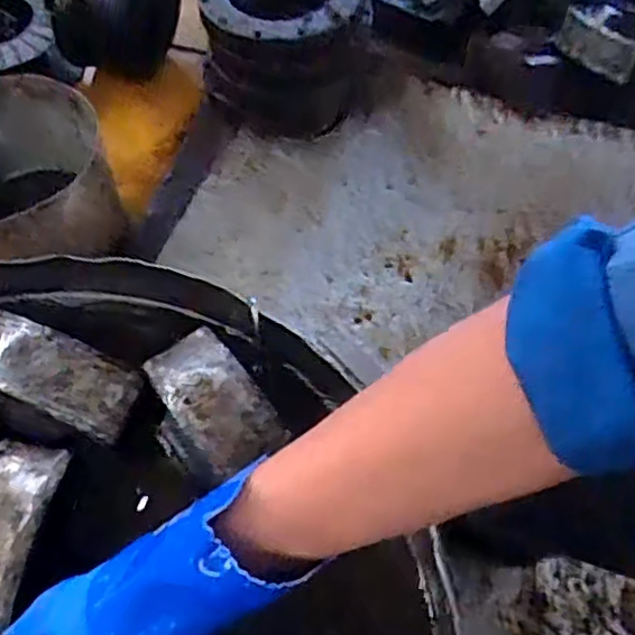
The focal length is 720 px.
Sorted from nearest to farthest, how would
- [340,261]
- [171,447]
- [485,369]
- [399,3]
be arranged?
1. [485,369]
2. [171,447]
3. [340,261]
4. [399,3]

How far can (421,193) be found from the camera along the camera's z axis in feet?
4.07

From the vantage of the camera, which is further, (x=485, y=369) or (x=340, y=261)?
(x=340, y=261)

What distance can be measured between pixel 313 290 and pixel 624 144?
2.110 feet

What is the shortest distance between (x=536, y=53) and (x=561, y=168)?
226mm

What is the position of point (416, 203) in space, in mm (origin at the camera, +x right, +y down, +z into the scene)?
(160, -183, 1223)

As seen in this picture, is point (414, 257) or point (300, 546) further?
point (414, 257)

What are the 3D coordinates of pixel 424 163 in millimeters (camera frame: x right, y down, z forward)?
(180, -261, 1287)

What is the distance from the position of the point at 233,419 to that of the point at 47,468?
141mm

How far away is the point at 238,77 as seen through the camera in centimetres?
124.0

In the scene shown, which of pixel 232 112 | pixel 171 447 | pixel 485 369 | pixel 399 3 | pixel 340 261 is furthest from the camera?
pixel 399 3

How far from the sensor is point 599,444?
31.1 cm

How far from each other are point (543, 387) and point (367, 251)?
85.3cm

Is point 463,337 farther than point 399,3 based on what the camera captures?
No

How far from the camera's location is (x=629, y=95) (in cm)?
131.6

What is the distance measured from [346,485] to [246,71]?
1009 millimetres

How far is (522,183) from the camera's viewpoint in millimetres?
1294

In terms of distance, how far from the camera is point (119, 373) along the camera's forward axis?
54.5 cm

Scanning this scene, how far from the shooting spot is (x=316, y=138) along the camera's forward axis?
1293mm

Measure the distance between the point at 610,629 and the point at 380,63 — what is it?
1.01m

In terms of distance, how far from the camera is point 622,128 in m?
1.35

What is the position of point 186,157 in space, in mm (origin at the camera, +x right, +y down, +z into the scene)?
(-210, -250, 1155)

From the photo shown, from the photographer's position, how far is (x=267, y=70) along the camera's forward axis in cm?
123.0
